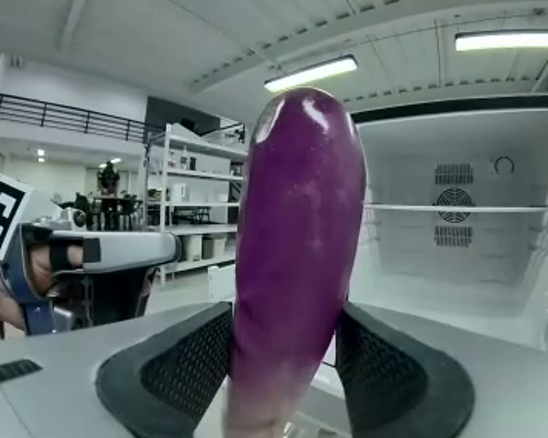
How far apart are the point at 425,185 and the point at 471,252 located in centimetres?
19.9

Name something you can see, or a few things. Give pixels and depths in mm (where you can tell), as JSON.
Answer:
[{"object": "thin shelf", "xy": [462, 209]}, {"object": "fridge", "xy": [465, 262], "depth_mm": 459}, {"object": "eggplant", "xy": [296, 246]}]

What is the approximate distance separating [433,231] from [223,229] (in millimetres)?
3193

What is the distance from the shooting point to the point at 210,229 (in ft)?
10.862

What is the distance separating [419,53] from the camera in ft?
6.937

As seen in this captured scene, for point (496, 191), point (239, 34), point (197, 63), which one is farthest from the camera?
point (197, 63)

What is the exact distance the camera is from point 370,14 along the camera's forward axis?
159.2 cm

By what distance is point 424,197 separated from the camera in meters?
0.511

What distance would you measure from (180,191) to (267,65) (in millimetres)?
1974

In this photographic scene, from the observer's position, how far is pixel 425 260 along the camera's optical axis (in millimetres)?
517

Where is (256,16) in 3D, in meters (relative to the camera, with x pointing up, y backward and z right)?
(2.026, -1.826, -0.197)

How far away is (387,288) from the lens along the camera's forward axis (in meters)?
0.568

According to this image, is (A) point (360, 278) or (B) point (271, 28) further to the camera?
(B) point (271, 28)

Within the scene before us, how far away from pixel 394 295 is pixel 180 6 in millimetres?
2790

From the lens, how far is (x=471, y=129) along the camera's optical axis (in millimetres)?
340

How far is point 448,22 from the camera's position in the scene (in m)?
1.487

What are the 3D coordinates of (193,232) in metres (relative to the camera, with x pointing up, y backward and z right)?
(-0.201, -3.118, -1.103)

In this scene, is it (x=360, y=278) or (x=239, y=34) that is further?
(x=239, y=34)
